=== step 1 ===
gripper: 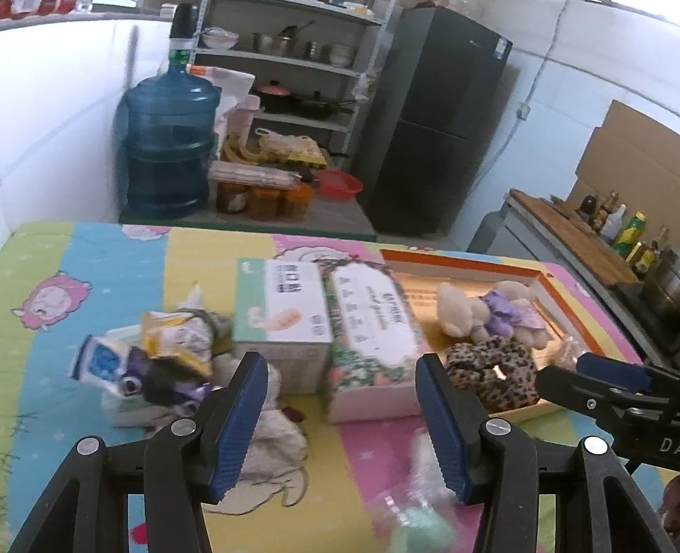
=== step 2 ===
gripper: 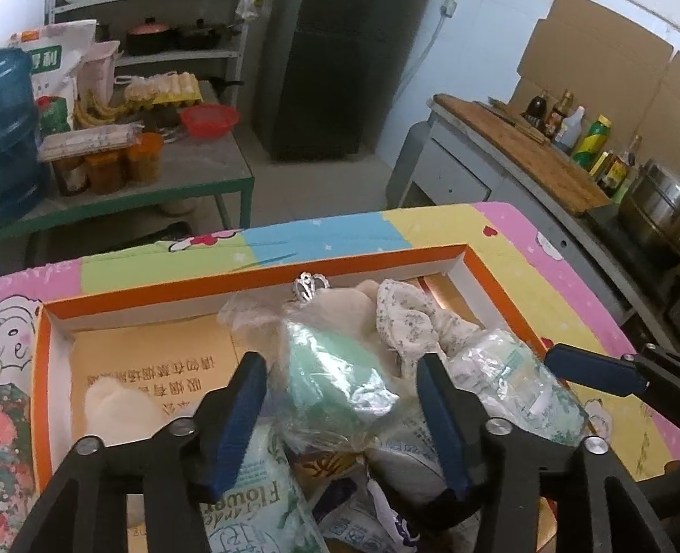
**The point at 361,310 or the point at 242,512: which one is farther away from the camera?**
the point at 361,310

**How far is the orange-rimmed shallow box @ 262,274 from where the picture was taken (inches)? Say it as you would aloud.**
eight inches

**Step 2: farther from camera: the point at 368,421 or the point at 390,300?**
the point at 390,300

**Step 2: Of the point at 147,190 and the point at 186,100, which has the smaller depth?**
the point at 147,190

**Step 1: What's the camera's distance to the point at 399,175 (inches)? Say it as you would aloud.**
seventy-nine inches

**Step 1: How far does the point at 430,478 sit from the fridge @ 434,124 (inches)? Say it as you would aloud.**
seventy-nine inches

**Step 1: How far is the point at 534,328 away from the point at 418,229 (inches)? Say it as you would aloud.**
eighty-two inches

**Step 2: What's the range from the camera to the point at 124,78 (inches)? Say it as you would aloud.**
thirty-six inches

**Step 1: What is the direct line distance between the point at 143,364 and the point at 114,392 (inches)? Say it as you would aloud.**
one inch

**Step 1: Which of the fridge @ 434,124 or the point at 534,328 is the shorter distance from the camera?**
the point at 534,328

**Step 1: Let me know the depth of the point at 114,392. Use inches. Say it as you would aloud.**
seven inches

